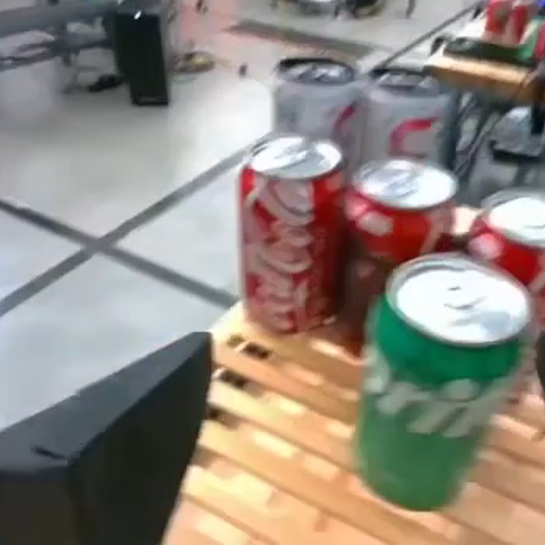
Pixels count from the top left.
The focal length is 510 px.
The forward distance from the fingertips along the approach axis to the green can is seven centimetres.
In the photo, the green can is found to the right of the gripper.
